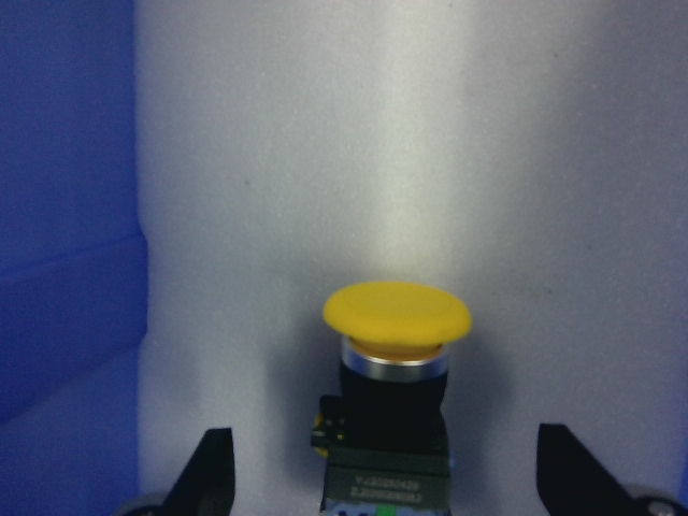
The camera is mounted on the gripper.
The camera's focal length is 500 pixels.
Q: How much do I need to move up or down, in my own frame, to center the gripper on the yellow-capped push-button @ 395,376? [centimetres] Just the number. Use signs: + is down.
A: -3.1
